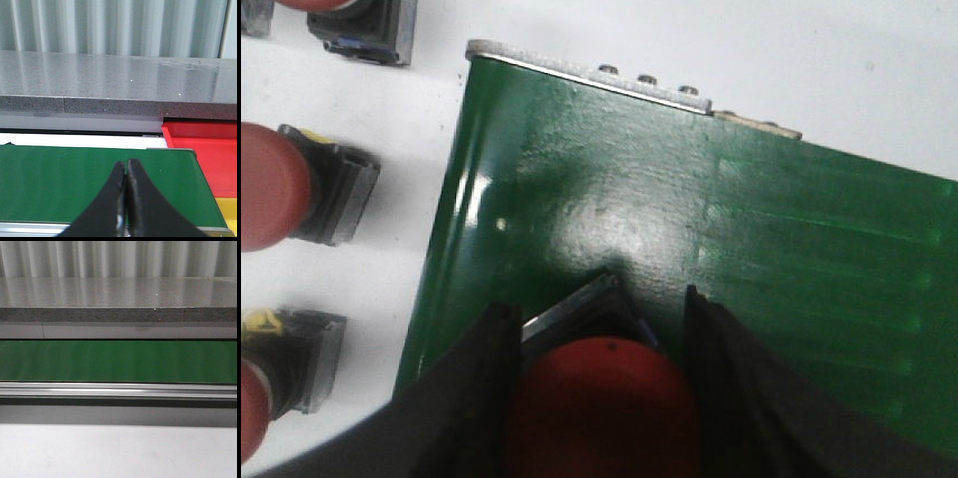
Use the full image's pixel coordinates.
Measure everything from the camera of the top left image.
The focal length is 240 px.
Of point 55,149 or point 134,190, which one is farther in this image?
point 55,149

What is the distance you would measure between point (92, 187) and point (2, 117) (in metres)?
0.375

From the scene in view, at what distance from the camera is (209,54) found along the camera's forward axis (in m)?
0.988

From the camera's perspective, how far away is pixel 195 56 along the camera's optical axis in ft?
3.260

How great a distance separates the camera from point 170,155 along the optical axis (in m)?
0.369

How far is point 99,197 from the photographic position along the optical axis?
0.269 feet

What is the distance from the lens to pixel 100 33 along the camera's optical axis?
957 millimetres

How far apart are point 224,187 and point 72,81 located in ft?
1.422

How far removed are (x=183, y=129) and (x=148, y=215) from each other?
0.501 meters

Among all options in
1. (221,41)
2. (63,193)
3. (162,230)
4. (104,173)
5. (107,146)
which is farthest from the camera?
(221,41)

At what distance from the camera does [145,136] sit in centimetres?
57.1

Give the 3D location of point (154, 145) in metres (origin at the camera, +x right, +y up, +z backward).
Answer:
(0.079, -0.058, -0.534)

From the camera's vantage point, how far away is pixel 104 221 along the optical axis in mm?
68

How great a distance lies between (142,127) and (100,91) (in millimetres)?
130

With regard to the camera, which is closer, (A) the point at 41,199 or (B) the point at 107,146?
(A) the point at 41,199

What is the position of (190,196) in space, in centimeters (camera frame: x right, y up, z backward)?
(8.6, -9.3, -29.1)

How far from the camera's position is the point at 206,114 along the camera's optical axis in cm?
52.5
